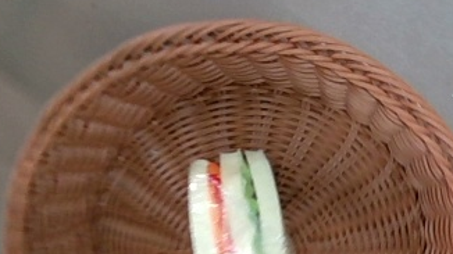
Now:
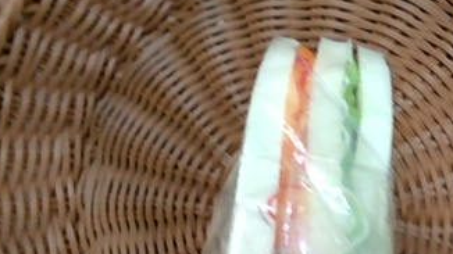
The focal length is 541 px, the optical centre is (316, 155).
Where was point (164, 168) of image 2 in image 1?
[156, 248]
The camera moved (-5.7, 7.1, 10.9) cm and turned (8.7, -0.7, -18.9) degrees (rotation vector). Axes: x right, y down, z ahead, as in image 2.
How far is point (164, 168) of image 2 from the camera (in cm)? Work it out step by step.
Same point in image 1: (156, 248)
Lens distortion: small
With the camera's turn undone = (156, 248) rotated by (-8.7, 0.7, 18.9) degrees = (123, 275)
Shift in y = 275 - 168 = 107 px
Pixels from centre = 275 - 155 = 120 px
Depth = (focal length * move down - pixels from centre * move ahead) / shift = (541 * 7.1 - 120 * 10.9) / 107 = (3841.1 - 1308) / 107 = 2533.1 / 107 = 23.7 cm
